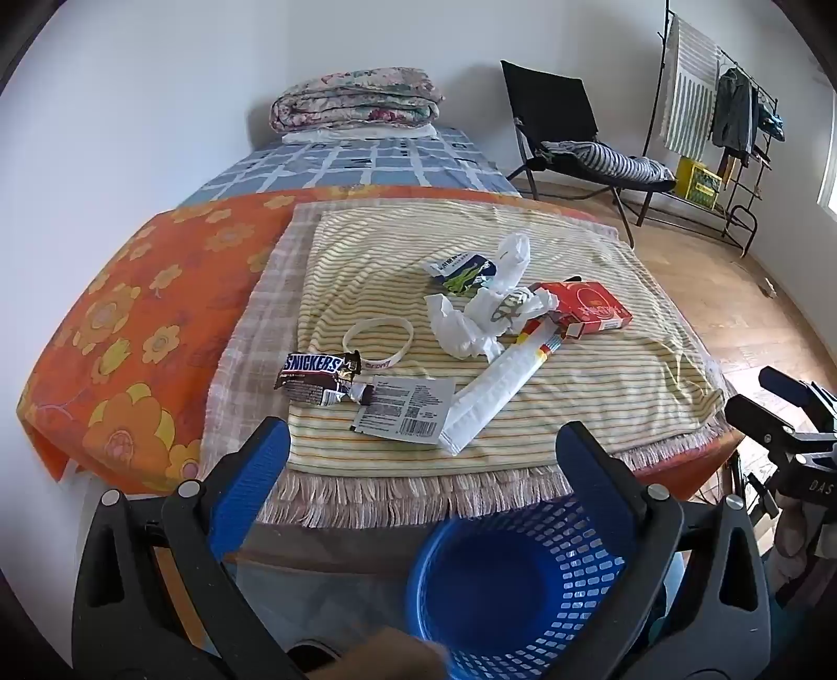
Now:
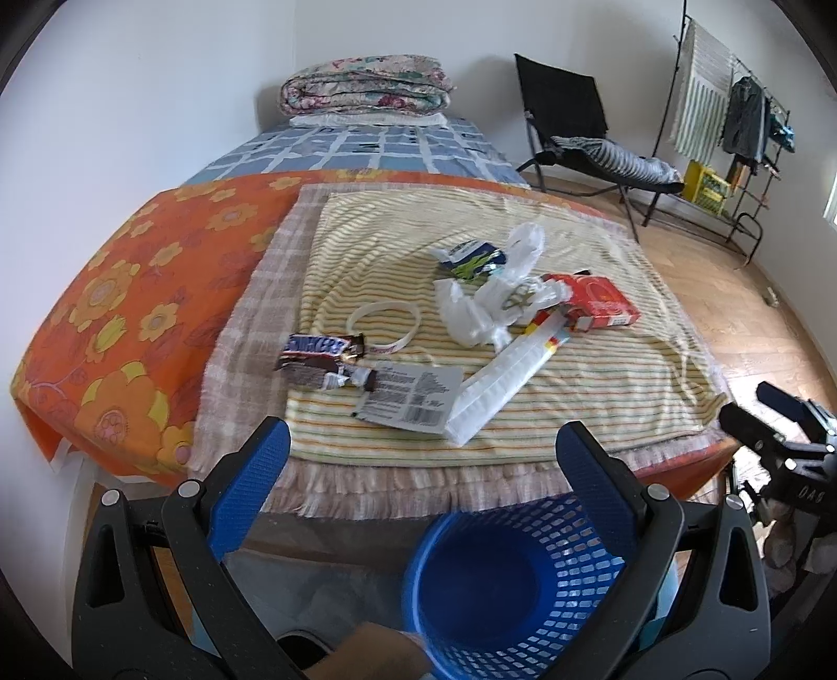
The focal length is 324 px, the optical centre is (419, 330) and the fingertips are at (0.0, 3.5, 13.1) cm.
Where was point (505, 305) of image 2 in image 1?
[494, 317]
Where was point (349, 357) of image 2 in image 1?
[345, 373]
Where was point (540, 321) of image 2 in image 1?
[531, 330]
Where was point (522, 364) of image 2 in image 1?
[514, 373]
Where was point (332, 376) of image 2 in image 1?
[330, 392]
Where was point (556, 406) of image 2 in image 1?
[549, 412]
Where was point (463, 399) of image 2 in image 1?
[456, 409]
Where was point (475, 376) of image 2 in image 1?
[468, 387]
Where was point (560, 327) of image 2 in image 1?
[552, 334]
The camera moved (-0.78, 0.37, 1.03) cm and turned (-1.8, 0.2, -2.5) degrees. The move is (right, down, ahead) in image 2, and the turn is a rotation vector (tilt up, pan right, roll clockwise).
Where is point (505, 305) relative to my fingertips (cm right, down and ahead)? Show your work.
Match in image 1: (494, 317)
Lens distortion: too large to triangulate
Depth by eye ~ 27.3 cm
Right of the camera ~ 7.5 cm
Down from the camera ~ -2.2 cm
From the fingertips = (right, down, depth) - fingertips = (7.5, -2.2, 27.3) - (0.0, 3.5, 13.1) = (7.5, -5.7, 14.2) cm
Between the fingers? no
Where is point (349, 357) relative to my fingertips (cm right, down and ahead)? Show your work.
Match in image 1: (345, 373)
Lens distortion: small
With the camera's turn undone = (345, 373) rotated by (1.8, -0.2, 2.5) degrees = (342, 359)
Disparity in x = 342 - 349 = -7 px, too small to triangulate
Depth by eye ~ 25.9 cm
Right of the camera = (x - centre x) * depth / focal length = (349 - 419) * 25.9 / 324 = -5.6 cm
Down from the camera = (y - centre y) * depth / focal length = (357 - 330) * 25.9 / 324 = 2.2 cm
From the fingertips = (right, down, depth) - fingertips = (-5.6, 2.2, 25.9) - (0.0, 3.5, 13.1) = (-5.6, -1.3, 12.8) cm
Between the fingers? no
